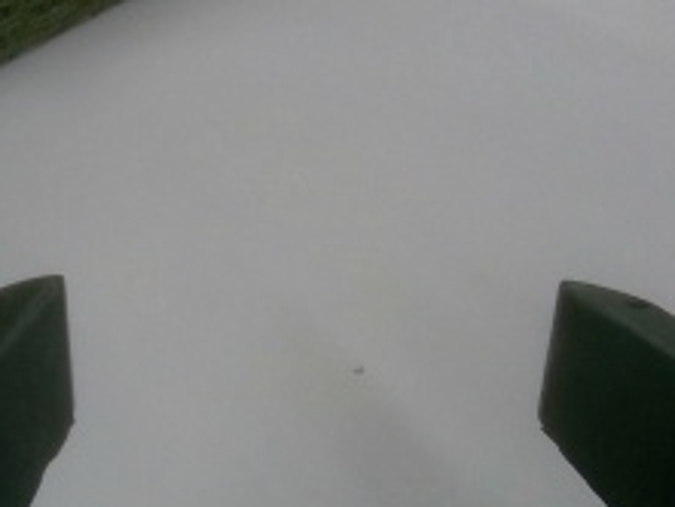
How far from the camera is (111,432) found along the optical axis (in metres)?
0.210

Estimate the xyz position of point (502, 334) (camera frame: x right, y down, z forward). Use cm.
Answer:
(5.4, 2.7, 22.9)

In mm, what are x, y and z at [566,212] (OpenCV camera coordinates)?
(84, -15, 261)

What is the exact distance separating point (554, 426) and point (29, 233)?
23.4 cm

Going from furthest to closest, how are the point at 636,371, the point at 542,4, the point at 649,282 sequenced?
1. the point at 542,4
2. the point at 649,282
3. the point at 636,371

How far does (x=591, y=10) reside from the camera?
34.1cm

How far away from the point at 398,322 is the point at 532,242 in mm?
60

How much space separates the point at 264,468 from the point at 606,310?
0.452 ft

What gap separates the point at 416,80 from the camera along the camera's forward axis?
1.035ft

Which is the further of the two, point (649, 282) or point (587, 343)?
point (649, 282)

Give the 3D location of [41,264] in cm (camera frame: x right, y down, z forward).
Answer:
(-12.0, 0.4, 25.7)

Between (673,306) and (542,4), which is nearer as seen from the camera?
(673,306)

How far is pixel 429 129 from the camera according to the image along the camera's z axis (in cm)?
29.4

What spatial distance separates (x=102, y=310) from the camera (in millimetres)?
242

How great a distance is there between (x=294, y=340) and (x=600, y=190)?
0.131 metres

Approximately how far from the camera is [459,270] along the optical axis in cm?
24.6

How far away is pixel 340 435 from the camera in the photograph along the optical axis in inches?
8.19

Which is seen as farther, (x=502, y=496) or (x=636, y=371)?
(x=502, y=496)

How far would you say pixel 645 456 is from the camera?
8.3 centimetres

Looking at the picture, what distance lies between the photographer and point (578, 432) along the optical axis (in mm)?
95

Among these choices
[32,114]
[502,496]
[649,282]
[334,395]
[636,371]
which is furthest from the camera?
[32,114]

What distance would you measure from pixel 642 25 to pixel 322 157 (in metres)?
0.167

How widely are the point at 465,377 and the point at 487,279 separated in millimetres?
40
